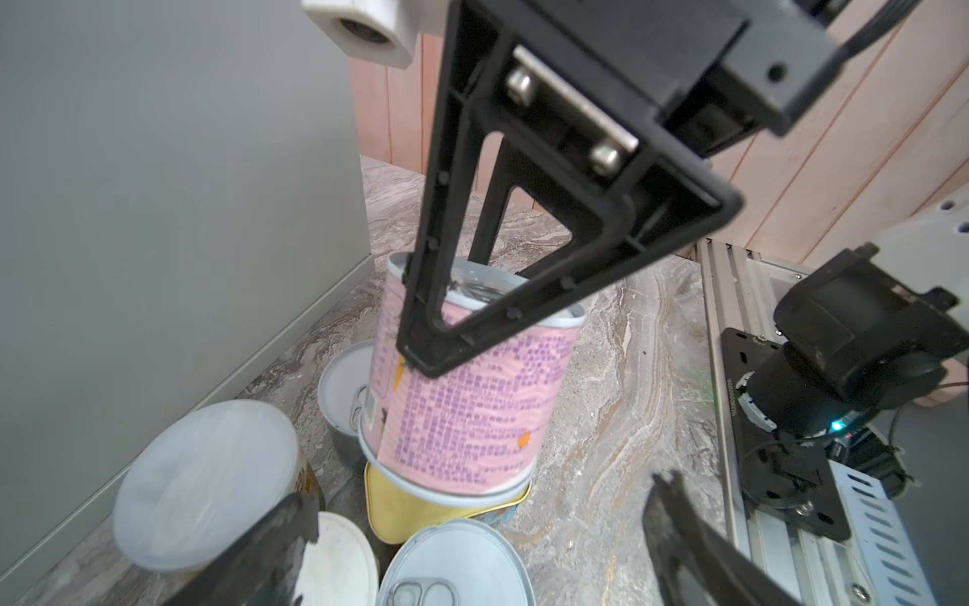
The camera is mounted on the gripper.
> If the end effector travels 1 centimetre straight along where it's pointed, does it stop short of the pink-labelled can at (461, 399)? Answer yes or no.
yes
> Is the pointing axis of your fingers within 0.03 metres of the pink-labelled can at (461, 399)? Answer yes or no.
yes
